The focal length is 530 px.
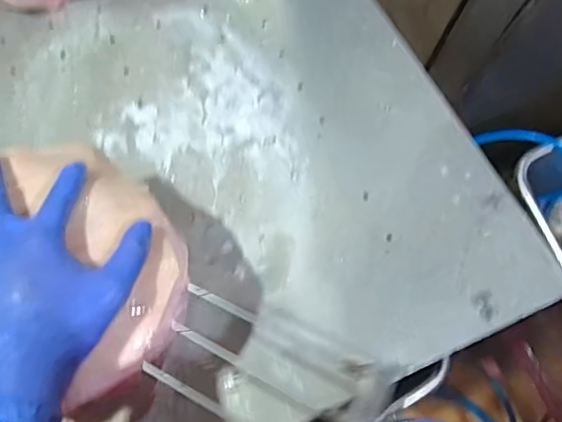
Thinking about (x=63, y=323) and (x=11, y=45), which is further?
(x=11, y=45)

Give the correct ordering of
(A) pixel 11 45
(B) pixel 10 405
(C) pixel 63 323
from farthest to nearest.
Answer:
(A) pixel 11 45 > (C) pixel 63 323 > (B) pixel 10 405

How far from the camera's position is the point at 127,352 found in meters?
0.385

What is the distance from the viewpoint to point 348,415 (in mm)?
389

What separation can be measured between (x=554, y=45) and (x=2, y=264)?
1319 mm

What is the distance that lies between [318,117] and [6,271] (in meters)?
0.397

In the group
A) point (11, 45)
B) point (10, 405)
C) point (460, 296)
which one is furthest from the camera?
point (11, 45)

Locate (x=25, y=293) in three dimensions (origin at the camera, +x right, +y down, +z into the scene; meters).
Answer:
(-0.169, 0.054, 0.344)

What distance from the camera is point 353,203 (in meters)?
0.600

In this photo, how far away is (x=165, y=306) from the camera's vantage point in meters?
0.404

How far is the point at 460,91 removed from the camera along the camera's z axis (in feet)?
2.914

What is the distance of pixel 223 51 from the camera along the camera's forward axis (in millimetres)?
655

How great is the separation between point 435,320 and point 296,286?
144 mm

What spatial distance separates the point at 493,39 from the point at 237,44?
0.375 meters

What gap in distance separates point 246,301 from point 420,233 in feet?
0.663

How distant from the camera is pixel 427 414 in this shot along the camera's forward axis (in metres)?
1.381

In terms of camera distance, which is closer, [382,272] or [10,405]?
[10,405]

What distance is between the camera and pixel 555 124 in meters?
1.533

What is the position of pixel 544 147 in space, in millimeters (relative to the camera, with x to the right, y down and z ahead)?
(419, -104, 883)

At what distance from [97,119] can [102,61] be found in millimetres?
82

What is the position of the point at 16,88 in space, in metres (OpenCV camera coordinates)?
(-0.322, -0.148, 0.617)

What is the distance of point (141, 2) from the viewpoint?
67.2cm

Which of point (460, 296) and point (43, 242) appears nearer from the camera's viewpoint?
point (43, 242)
